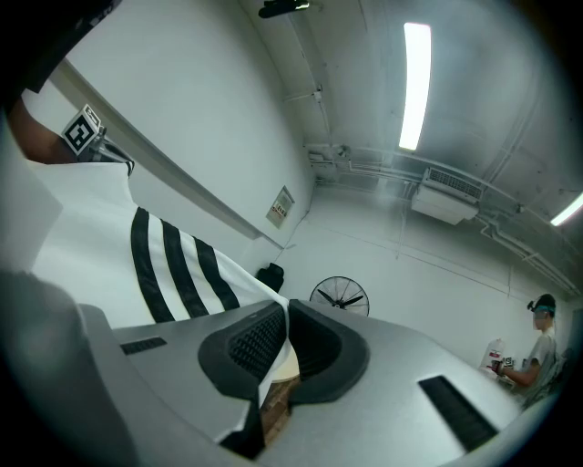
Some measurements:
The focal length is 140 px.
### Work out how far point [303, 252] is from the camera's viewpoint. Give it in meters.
Point [303, 252] sits about 2.437 m away.

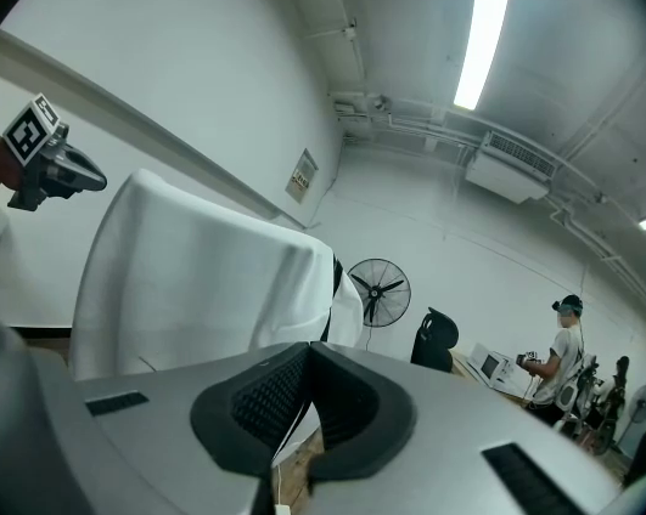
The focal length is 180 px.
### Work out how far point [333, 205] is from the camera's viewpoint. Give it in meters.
Point [333, 205] sits about 2.692 m away.

